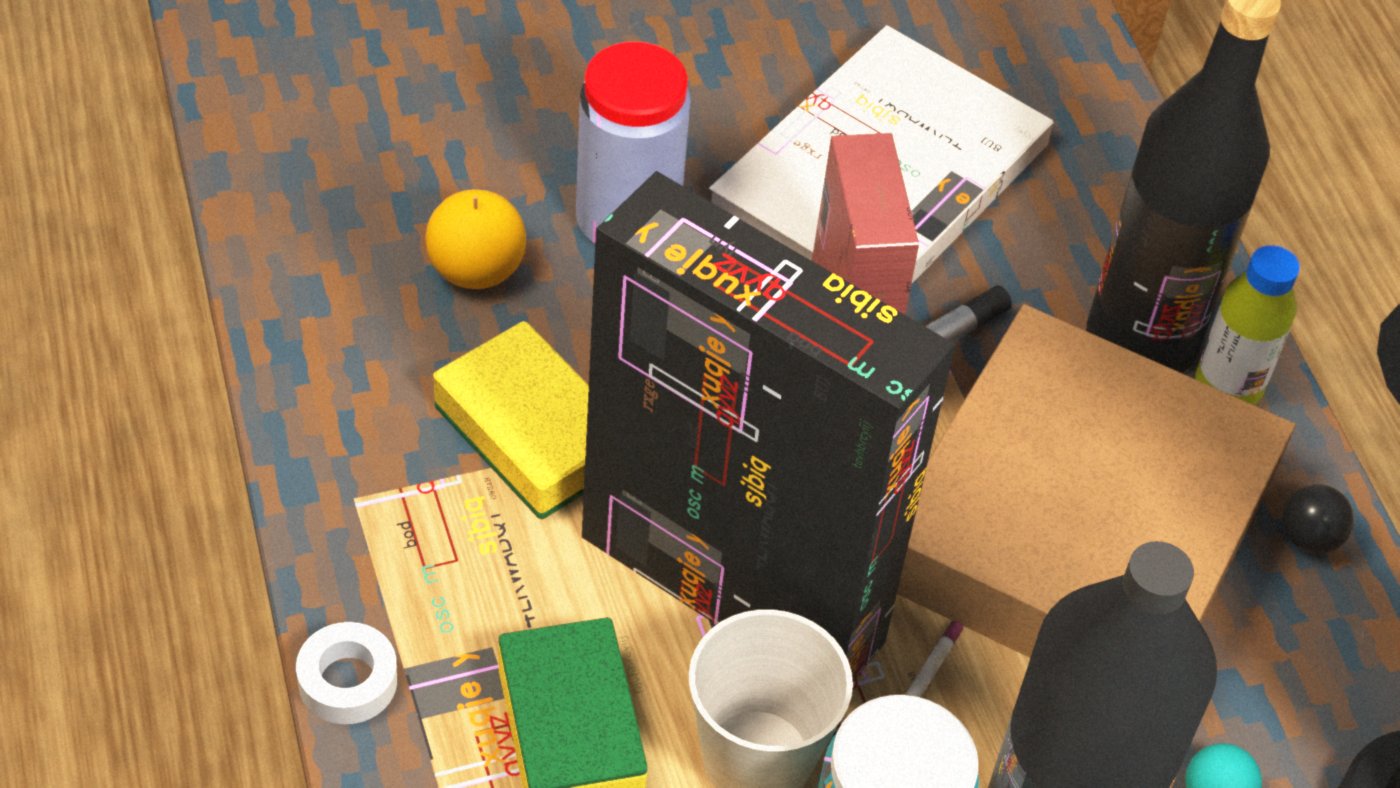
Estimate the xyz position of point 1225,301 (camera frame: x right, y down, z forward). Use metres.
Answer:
(0.329, -0.058, 1.526)

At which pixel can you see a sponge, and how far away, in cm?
[571,707], 136.9 cm

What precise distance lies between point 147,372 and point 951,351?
130.1cm

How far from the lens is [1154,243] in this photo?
1.49m

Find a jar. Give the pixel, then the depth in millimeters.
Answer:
[628, 127], 1531 millimeters

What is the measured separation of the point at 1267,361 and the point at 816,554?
37.9 centimetres

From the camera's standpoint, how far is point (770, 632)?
4.479ft

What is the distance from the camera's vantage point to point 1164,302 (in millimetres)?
1528

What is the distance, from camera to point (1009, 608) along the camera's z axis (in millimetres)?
1426

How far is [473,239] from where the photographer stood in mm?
1554

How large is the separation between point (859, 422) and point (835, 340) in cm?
4.3

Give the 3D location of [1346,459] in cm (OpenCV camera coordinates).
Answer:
(41.4, 4.2, 156.0)

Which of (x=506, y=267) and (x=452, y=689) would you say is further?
(x=506, y=267)

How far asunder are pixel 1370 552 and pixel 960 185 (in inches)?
14.41

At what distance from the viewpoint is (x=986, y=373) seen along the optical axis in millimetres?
1516

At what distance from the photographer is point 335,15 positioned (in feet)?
5.73

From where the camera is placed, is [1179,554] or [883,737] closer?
[1179,554]

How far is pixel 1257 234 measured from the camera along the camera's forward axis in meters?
2.55

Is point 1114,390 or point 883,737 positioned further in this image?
point 1114,390
